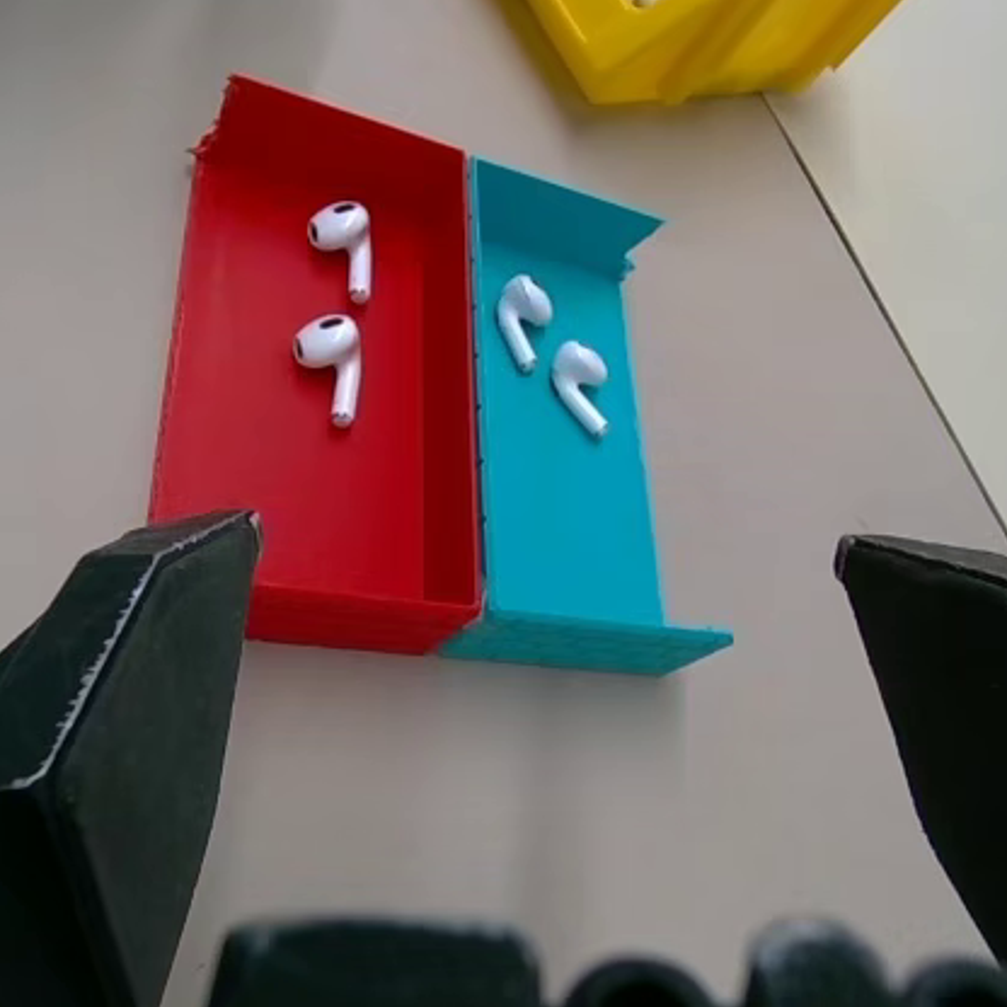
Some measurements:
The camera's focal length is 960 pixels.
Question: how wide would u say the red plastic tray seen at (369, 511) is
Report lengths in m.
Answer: 0.080

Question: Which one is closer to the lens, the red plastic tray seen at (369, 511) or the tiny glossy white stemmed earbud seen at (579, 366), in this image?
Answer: red plastic tray

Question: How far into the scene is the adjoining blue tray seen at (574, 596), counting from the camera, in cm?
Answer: 27.1

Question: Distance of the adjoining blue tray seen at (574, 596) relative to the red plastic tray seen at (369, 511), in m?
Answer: 0.063

